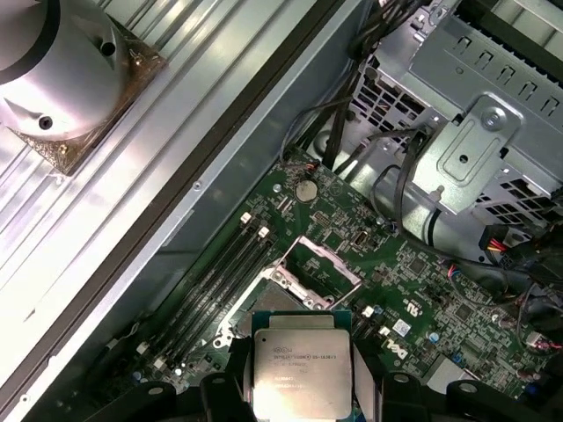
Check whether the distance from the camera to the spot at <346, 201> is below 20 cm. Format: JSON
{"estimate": false}
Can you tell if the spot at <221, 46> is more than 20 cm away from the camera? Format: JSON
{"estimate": true}
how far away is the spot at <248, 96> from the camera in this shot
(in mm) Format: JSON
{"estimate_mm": 182}
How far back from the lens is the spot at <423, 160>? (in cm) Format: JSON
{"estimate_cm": 24.5}
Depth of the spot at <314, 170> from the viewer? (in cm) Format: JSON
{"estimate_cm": 32.2}
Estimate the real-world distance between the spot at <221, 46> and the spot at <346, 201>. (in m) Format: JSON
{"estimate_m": 0.217}
